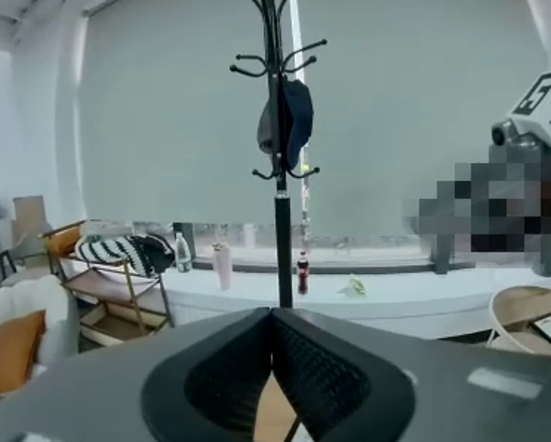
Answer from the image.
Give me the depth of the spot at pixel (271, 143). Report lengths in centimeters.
66.2 cm
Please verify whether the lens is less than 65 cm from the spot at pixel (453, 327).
no
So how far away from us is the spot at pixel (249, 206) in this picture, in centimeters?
127.2 cm
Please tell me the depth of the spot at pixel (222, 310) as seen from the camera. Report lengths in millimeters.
1237 mm
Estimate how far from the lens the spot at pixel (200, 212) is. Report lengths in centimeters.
133.6 cm
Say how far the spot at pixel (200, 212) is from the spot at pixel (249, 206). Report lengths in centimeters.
32.0 cm
